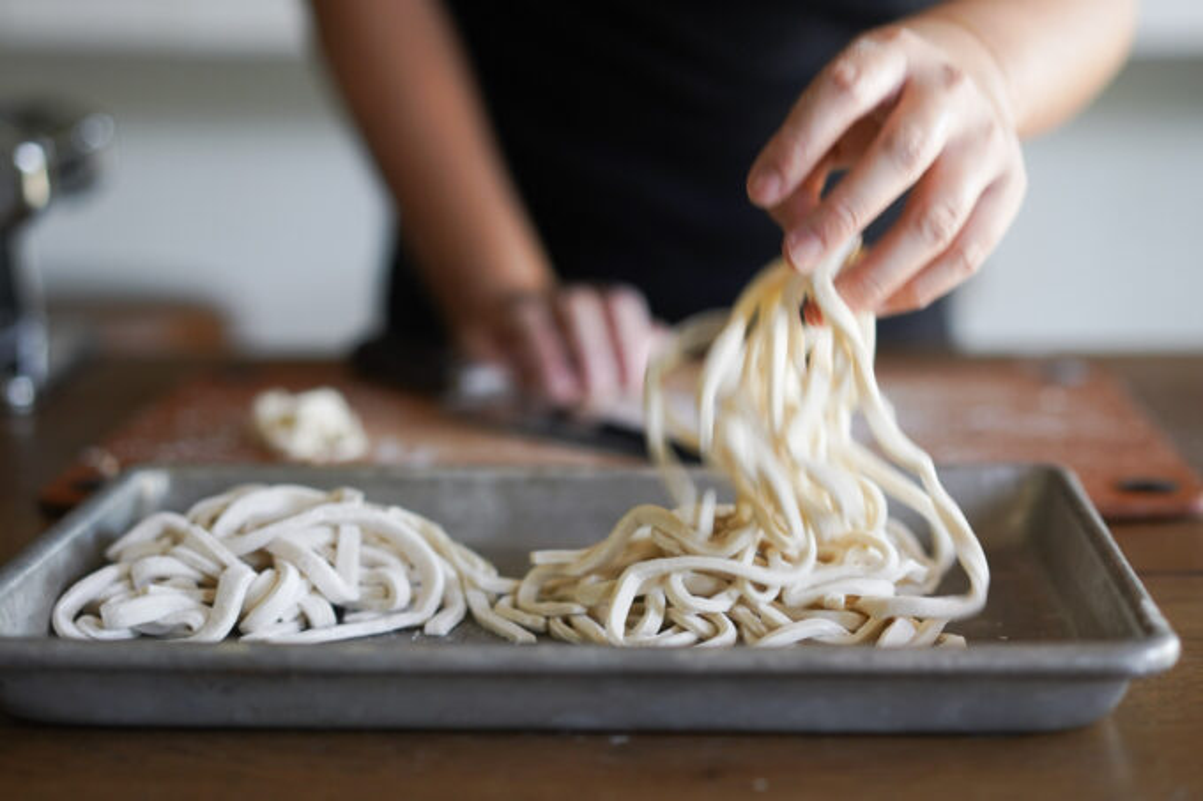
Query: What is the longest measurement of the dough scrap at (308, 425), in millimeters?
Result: 46 mm
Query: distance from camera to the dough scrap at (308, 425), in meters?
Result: 0.774 m
